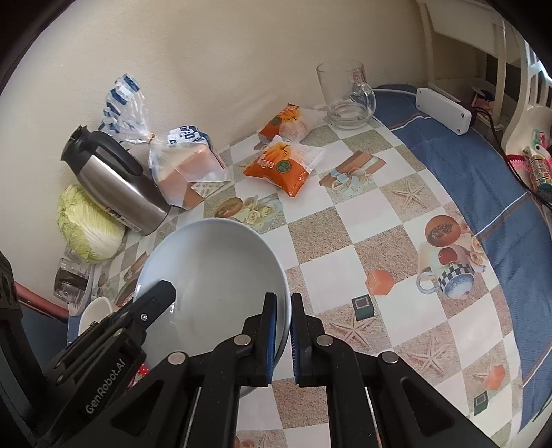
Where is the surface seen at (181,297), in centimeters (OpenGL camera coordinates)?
(-7.9, -4.4, -15.4)

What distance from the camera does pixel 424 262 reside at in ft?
0.634

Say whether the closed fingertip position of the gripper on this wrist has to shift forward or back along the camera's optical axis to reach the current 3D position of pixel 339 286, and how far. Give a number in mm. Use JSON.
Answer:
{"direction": "forward", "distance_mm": 91}

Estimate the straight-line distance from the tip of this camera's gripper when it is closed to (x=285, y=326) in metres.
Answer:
0.024

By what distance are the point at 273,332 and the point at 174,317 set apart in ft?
0.336

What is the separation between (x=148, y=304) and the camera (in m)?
0.117

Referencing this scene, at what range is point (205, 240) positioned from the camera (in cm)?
14.8

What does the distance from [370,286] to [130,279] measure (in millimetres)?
435

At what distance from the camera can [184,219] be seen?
36.9 cm

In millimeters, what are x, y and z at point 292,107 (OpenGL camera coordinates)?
(25, 263, -348)

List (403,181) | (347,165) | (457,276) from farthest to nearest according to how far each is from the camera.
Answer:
(347,165) → (403,181) → (457,276)

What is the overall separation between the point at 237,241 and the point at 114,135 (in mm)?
316

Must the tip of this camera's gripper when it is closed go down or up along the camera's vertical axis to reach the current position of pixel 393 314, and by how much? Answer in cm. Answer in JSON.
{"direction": "down", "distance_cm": 3.6}

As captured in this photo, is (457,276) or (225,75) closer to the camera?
(457,276)

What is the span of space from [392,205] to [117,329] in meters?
0.289

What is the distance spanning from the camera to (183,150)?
0.940ft

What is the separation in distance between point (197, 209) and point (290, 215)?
0.186 metres

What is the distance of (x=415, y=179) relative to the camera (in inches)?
9.30

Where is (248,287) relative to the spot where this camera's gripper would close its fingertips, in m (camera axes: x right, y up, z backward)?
(-0.023, 0.006, -0.015)

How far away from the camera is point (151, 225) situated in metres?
0.389

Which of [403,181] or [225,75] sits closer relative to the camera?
[403,181]

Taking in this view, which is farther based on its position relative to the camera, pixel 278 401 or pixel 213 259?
pixel 278 401

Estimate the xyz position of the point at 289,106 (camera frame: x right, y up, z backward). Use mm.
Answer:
(20, 268, -352)

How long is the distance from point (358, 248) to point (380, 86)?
0.430m

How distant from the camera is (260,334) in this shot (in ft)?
0.273

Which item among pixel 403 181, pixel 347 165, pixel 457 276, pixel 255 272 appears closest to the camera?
pixel 255 272

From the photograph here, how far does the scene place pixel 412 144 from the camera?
0.858 ft
